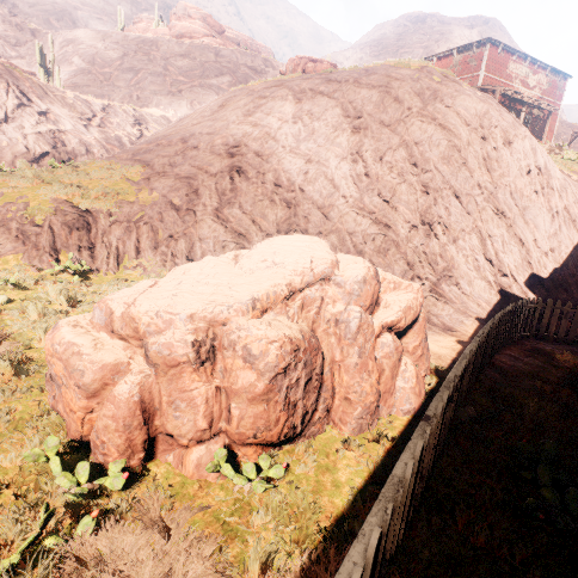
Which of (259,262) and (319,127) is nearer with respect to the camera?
(259,262)

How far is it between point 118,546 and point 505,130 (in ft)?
47.9

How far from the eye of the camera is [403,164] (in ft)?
39.8

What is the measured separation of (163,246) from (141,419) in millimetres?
8167

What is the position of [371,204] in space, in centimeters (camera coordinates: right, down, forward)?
(260, -260, 1157)

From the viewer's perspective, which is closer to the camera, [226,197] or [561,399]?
[561,399]

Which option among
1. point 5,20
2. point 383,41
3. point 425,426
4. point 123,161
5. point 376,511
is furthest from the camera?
point 383,41

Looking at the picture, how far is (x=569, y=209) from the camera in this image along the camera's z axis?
1183 centimetres

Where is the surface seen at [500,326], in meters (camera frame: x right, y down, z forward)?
(4.26, 0.75, 7.28)

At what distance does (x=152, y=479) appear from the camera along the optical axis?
3785 mm

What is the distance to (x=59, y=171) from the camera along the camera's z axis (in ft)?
46.3

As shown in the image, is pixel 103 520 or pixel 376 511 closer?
pixel 376 511

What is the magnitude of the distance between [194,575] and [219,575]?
16 cm

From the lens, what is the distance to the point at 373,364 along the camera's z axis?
465 cm

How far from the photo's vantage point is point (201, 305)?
3963 mm

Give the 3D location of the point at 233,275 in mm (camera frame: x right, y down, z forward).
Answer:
(-636, -167, 4615)

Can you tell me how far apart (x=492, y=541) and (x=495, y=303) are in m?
8.11

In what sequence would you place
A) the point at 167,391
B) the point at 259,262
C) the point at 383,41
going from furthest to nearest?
1. the point at 383,41
2. the point at 259,262
3. the point at 167,391

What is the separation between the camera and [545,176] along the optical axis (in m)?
11.9

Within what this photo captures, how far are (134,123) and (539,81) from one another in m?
34.9

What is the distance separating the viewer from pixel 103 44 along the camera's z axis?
51481 mm

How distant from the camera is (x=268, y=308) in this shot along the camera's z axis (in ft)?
14.0

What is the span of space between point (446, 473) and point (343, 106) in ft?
44.0
